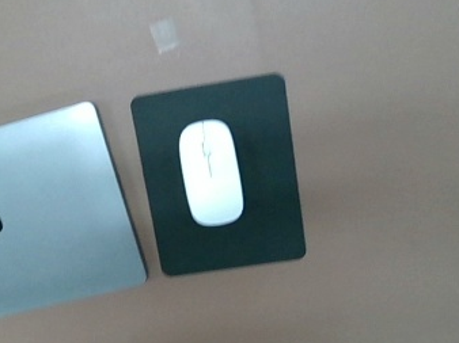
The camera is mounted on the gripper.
Operator: Which is narrower when measured in real life, the silver laptop or the white mouse?
Robot: white mouse
Operator: which direction does the white mouse need to be dragged to reach the silver laptop, right or left?
Robot: left
Operator: Image-space vertical direction needed to move the silver laptop onto the white mouse: up or down?
Robot: up
